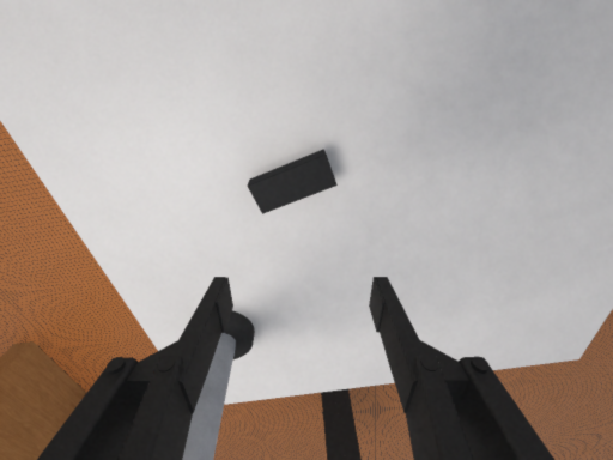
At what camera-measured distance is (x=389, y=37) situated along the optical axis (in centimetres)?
21.6

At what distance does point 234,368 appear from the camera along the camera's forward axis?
43.2cm

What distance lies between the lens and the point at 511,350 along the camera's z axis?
44.6 cm

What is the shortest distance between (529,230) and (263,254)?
1.070 ft

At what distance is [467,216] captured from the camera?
30.6 cm

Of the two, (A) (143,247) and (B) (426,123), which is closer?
(B) (426,123)

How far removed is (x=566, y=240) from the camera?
332mm

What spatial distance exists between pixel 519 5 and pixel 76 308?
1.940 m

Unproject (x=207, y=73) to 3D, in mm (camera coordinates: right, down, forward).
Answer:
(-83, -132, 222)

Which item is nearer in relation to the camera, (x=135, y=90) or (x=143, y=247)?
(x=135, y=90)

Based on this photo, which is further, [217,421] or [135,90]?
[217,421]

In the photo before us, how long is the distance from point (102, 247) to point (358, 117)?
0.315 m

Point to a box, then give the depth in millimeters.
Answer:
(292, 181), 253 millimeters

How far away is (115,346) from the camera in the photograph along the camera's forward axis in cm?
157.8

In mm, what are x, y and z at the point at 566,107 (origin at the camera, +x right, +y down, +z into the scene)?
(248, -117, 250)

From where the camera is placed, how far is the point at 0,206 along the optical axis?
1099mm

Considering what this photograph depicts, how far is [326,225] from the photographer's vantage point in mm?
303

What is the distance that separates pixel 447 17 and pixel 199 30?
0.198 m
